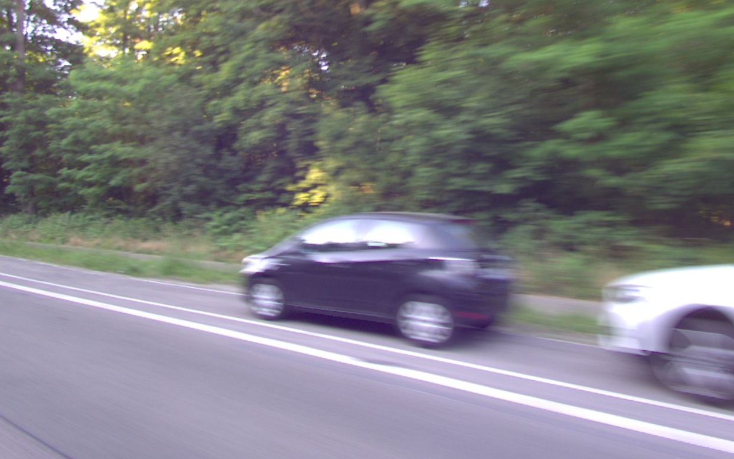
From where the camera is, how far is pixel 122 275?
1453 cm

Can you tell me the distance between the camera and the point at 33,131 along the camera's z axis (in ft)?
89.6

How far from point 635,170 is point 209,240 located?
484 inches

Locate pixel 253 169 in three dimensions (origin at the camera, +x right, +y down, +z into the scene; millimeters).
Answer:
(-3900, -2011, 19814)

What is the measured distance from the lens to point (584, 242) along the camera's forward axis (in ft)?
39.3

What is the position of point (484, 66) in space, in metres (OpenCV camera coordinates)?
(2.51, -3.40, 12.60)

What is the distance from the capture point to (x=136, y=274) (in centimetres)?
1434

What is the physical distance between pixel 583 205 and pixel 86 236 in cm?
1951

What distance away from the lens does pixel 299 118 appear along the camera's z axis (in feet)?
56.9

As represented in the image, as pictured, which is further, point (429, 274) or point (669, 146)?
point (669, 146)

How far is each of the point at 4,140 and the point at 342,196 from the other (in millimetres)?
24176

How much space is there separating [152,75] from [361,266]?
17887mm

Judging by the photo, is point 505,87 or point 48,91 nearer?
point 505,87

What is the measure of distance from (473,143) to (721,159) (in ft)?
16.3

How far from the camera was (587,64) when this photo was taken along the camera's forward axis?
10912 millimetres

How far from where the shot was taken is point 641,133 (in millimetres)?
11407

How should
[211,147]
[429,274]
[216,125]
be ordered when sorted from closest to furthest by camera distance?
[429,274], [216,125], [211,147]

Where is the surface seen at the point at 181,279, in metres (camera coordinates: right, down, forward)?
(-4.43, 1.15, 13.87)

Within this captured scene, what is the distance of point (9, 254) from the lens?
2009 cm

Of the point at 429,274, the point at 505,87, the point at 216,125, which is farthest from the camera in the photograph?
the point at 216,125

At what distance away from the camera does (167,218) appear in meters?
23.9

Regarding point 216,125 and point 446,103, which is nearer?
point 446,103

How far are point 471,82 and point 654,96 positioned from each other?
3440mm
